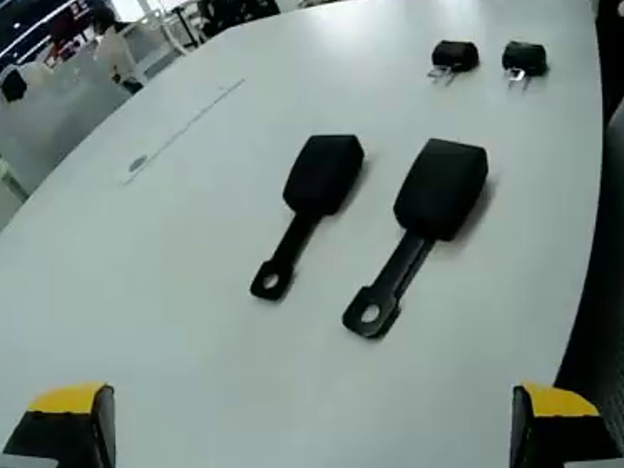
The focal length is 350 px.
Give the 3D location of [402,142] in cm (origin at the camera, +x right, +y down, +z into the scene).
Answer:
(8.0, -8.0, 30.0)

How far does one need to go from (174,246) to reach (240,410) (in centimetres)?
18.2

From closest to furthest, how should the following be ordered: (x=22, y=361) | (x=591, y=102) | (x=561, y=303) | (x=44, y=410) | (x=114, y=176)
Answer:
(x=44, y=410)
(x=561, y=303)
(x=591, y=102)
(x=22, y=361)
(x=114, y=176)

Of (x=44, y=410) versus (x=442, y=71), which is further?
(x=442, y=71)

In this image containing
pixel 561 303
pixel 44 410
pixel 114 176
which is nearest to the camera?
pixel 44 410

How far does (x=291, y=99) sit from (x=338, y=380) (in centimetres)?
35.2

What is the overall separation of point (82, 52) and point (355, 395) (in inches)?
51.04

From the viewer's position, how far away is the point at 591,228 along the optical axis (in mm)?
182

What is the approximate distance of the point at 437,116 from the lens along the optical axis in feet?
1.00

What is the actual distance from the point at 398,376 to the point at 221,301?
144 millimetres

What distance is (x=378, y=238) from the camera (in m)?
0.25

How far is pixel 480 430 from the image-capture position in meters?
0.14

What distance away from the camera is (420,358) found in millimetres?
184

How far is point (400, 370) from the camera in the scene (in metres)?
0.18

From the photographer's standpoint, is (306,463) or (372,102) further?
(372,102)

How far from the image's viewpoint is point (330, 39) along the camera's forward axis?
53.3cm

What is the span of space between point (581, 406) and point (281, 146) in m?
0.34

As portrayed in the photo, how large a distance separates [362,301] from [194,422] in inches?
5.42

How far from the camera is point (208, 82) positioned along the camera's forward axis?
606 mm

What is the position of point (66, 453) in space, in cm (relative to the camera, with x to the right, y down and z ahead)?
(-6.0, 5.5, 5.9)

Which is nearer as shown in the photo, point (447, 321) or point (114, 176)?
point (447, 321)

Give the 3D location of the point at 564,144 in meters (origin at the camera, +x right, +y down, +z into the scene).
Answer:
(0.207, -0.070, 0.230)

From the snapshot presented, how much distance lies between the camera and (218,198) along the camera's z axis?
1.138 ft
